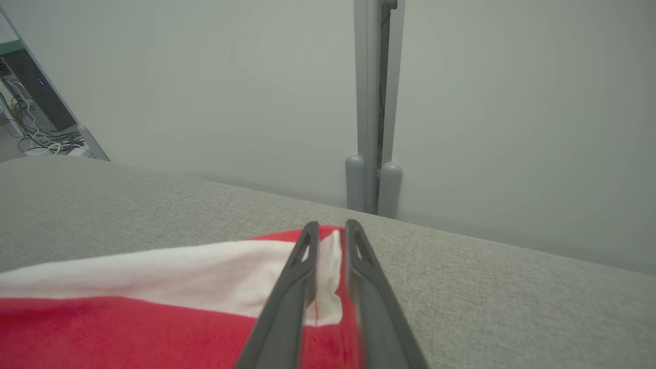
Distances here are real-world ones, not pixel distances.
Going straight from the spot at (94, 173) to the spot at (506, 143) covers 568 millimetres.
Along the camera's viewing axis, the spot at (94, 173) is 317 millimetres out.
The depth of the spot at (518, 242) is 458 millimetres.
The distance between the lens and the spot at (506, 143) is 368 millimetres.
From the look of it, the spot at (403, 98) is 394 millimetres from the camera.
